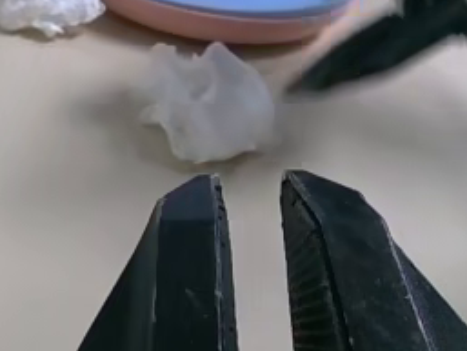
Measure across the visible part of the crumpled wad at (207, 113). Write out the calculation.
Real size: about 5.0 cm
Edge pixels: (205, 48), (209, 162)
Size in pixels = sqrt((209 - 205)^2 + (162 - 48)^2) = 114 px
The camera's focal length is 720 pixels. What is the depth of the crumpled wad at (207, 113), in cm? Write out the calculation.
Depth = focal length * real size / size in pixels = 720 * 5.0 / 114 = 31.6 cm
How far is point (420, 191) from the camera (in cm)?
31.1
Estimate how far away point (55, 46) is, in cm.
37.0
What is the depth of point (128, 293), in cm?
7.2
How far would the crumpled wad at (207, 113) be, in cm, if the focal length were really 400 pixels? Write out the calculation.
Depth = focal length * real size / size in pixels = 400 * 5.0 / 114 = 17.5 cm
